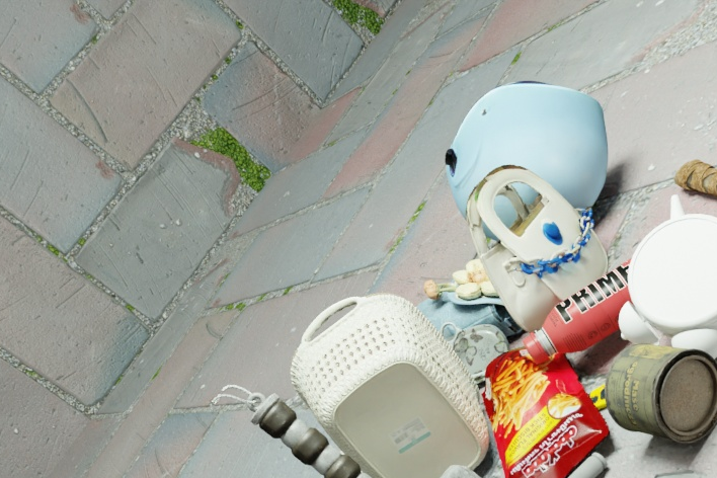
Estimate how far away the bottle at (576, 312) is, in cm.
107.2
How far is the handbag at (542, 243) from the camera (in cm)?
116.1
